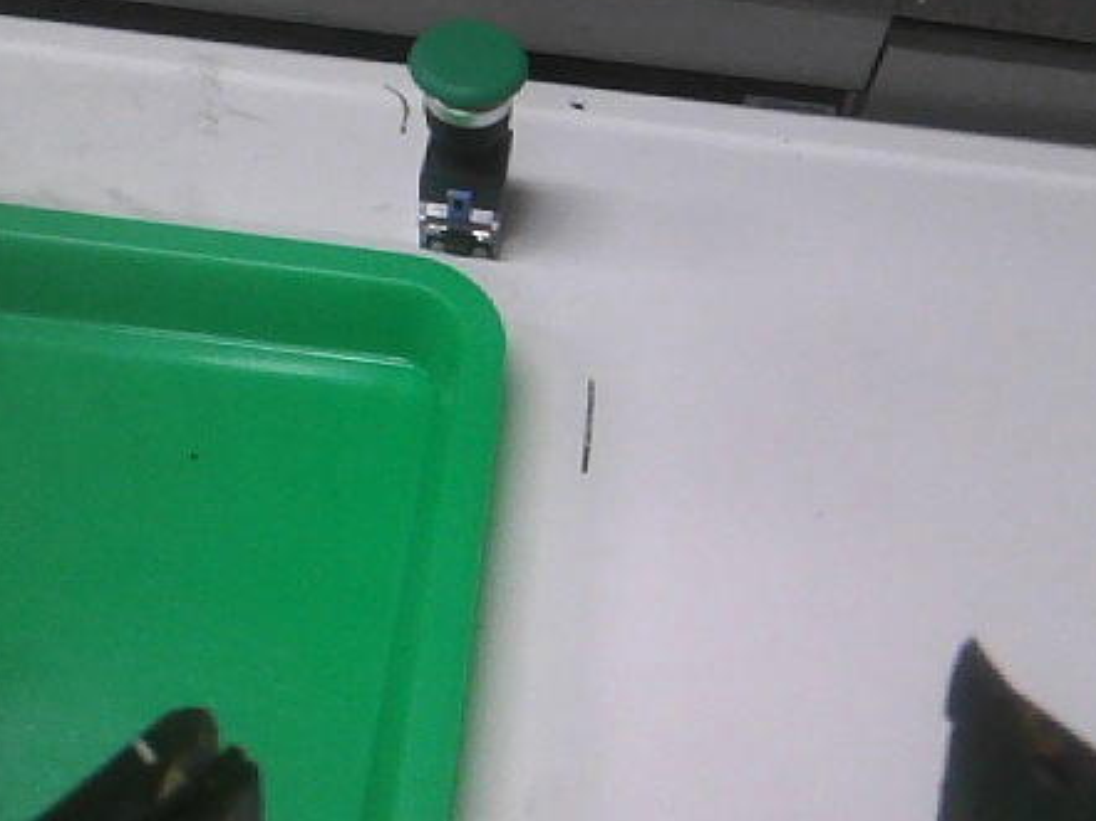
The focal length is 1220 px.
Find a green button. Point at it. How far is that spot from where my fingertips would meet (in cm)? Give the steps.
Where the fingertips would meet: at (599, 790), depth ≈ 11.7 cm
Green button: at (467, 63), depth ≈ 39.1 cm
Forward = object depth - fingertip depth = 39.1 - 11.7 = 27.4 cm
Right of the fingertips ≈ -3.5 cm
Down from the fingertips ≈ -15.7 cm
Total distance = √(forward² + right² + down²) = √(27.4² + (-3.5)² + (-15.7)²) = 31.8 cm
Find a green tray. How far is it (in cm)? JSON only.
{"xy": [115, 470], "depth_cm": 37.9}
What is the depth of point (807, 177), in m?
0.488
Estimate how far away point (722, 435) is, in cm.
41.2
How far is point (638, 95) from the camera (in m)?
0.503
